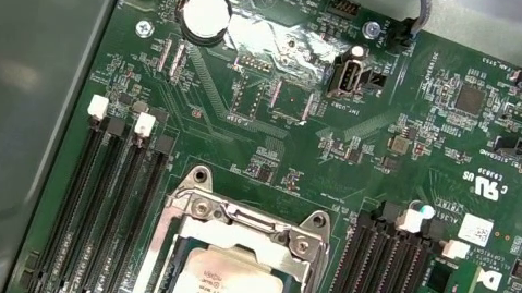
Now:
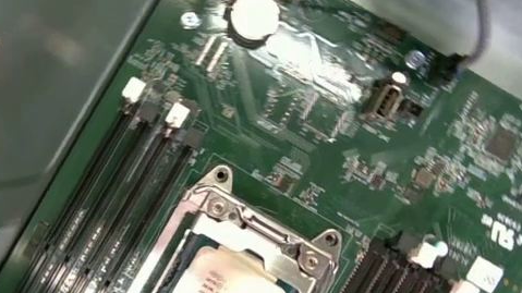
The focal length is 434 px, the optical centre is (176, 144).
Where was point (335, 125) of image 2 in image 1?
[304, 108]
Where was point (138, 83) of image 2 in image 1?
[102, 99]
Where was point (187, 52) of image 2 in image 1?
[147, 61]
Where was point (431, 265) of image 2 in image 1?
[418, 230]
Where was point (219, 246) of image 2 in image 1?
[209, 246]
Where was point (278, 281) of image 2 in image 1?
[273, 271]
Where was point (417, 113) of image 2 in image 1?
[381, 83]
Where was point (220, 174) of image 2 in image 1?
[199, 175]
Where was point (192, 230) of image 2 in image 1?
[180, 234]
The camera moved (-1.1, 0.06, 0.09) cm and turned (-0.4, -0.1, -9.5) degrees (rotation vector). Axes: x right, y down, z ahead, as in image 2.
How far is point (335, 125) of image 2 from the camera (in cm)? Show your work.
Match in image 1: (304, 108)
Lens distortion: small
Without the rotation = (304, 108) rotated by (0.4, 0.1, 9.5) degrees = (309, 127)
Disparity in x = 309 − 335 = -26 px
Pixels from centre = 309 − 176 = 133 px
Depth = (focal length × move right − pixels from centre × move ahead) ÷ disparity = (434 × (-1.1) − 133 × 0.09) ÷ (-26) = (-477.4 − 11.97) ÷ (-26) = -489.37 ÷ (-26) = 18.8 cm
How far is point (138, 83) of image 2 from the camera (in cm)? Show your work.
Match in image 1: (102, 99)
Lens distortion: small
Without the rotation = (102, 99) rotated by (0.4, 0.1, 9.5) degrees = (111, 84)
Disparity in x = 111 − 138 = -27 px
Pixels from centre = 111 − 176 = -65 px
Depth = (focal length × move right − pixels from centre × move ahead) ÷ disparity = (434 × (-1.1) − (-65) × 0.09) ÷ (-27) = (-477.4 − (-5.85)) ÷ (-27) = -471.55 ÷ (-27) = 17.5 cm
